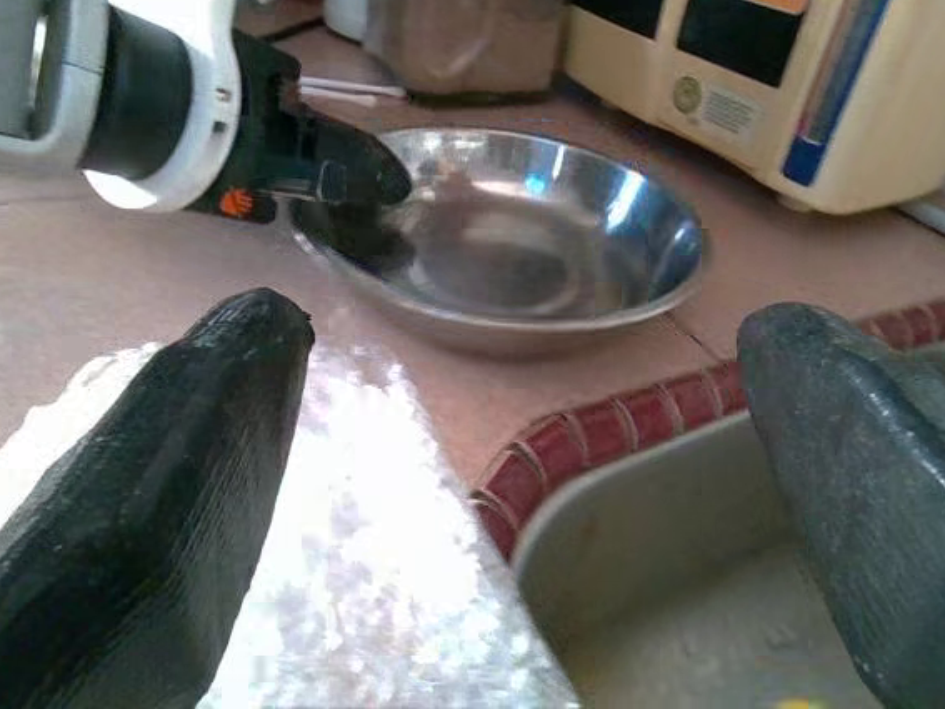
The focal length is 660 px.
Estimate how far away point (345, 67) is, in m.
0.49
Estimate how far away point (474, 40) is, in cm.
40.9
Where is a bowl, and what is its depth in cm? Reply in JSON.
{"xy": [527, 246], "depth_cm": 29.9}
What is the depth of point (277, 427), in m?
0.08
